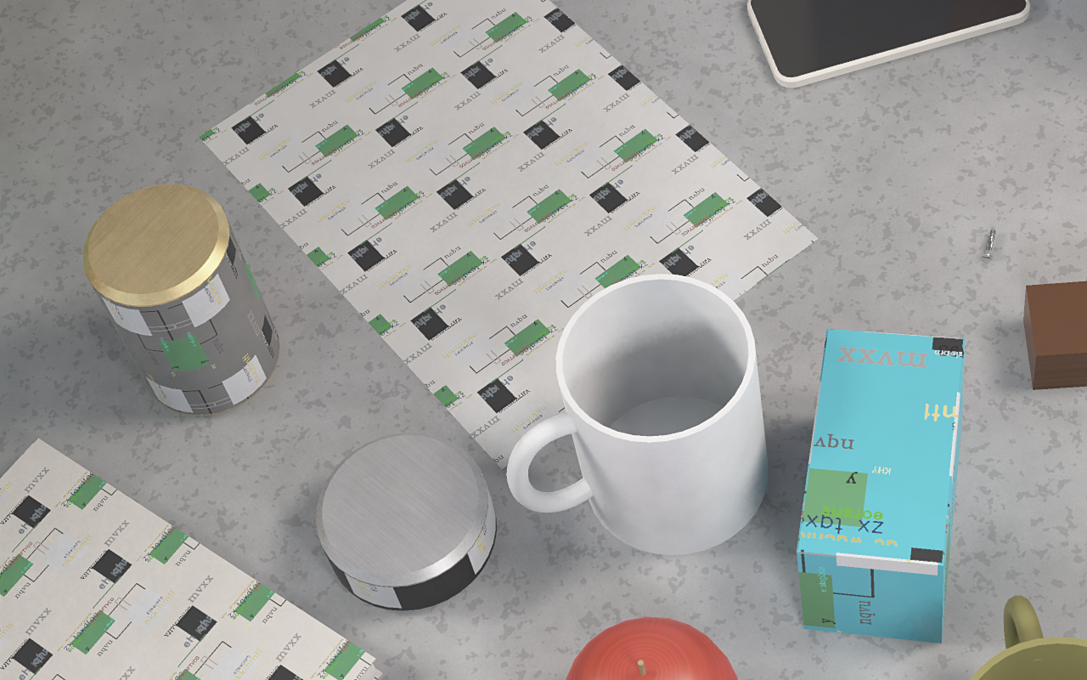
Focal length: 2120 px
[request] how far is it the box at pixel (x=881, y=485) to the can at pixel (x=183, y=298)
[reply] About 34.6 cm
[request] Please report the distance between the lens and the mug at pixel (x=656, y=387).
[reply] About 106.5 cm
[request] How far does the box at pixel (x=881, y=485) lie from the point of view of this shot?
[reply] About 94.4 cm
[request] closer to camera: the surface at (x=109, y=661) or the surface at (x=553, y=6)?
[reply] The surface at (x=109, y=661)
[request] please estimate depth for the surface at (x=857, y=610)
[reply] About 97.0 cm
